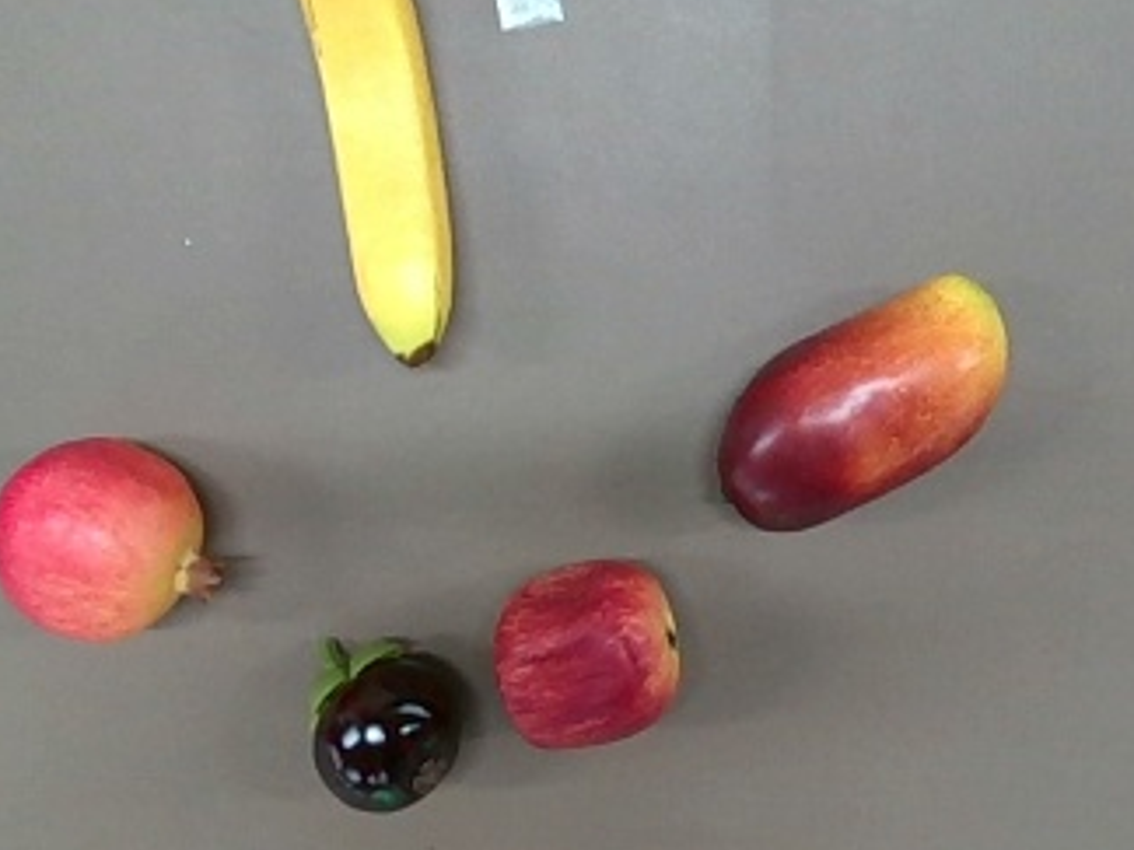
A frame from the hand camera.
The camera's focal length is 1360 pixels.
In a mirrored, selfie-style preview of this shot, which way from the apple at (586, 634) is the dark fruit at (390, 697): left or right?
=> right
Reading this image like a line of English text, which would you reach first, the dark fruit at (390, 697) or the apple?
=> the dark fruit
